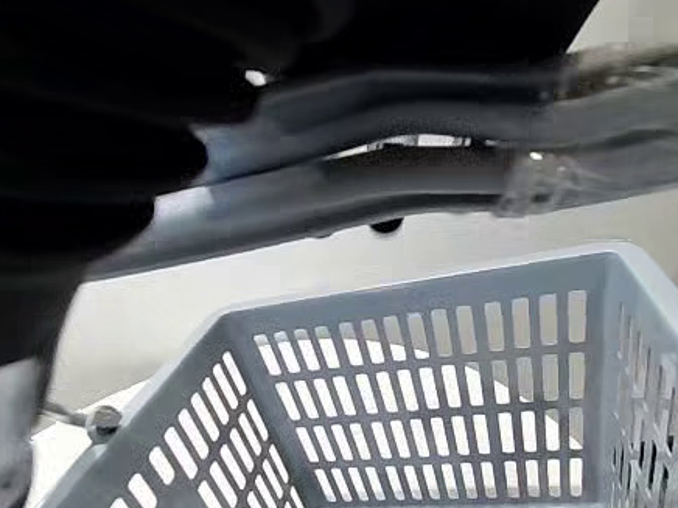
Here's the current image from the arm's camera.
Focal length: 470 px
Compute the depth of the point at (345, 213) in camera coordinates. Measure in cm. Leave out the unit.
11.0
Given the point at (602, 414) and the point at (311, 459), return the one closer to the camera.
point at (602, 414)
Please compute the straight-line distance between the point at (345, 213) and the point at (173, 368). Measure in cm. Leave out the unit.
18.8
Say the depth of the point at (176, 365). Measure in cm. Leave out the unit.
25.8
